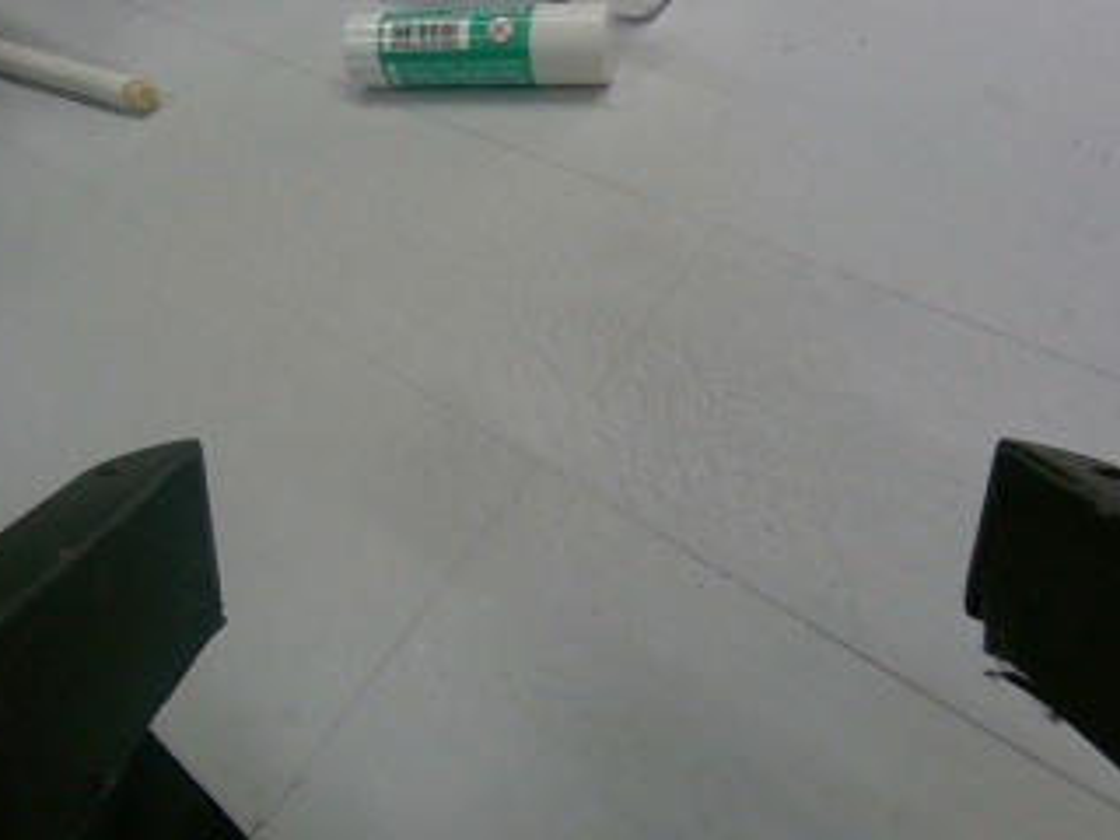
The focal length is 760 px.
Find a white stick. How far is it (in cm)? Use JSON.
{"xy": [43, 68], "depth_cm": 32.7}
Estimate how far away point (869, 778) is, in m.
0.153
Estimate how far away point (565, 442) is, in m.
0.203
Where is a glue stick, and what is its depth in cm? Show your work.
Location: (512, 43)
Edges: (344, 45), (614, 45)
Size in the image = 614 - 344 = 270 px
Actual size ≈ 9.7 cm
Depth = focal length * actual size / size in the image = 760 * 9.7 / 270 = 27.3 cm
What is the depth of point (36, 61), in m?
0.329
